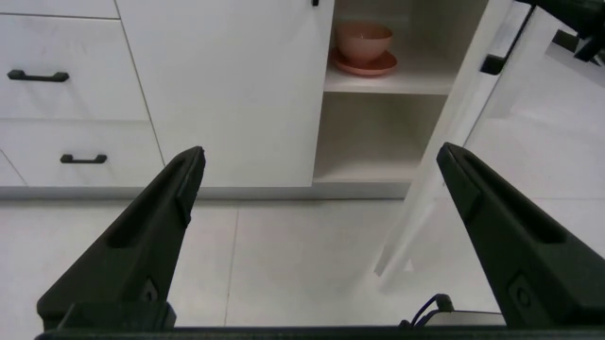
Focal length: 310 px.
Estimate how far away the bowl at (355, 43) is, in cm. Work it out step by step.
Physical size ≈ 12.3 cm
Edges: (337, 43), (388, 43)
Size in pixels = 388 - 337 = 51 px
Distance = focal length * physical size / size in pixels = 310 * 12.3 / 51 = 74.8 cm
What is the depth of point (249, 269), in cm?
78.9
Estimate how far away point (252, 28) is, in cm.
58.4
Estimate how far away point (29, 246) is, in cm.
79.8
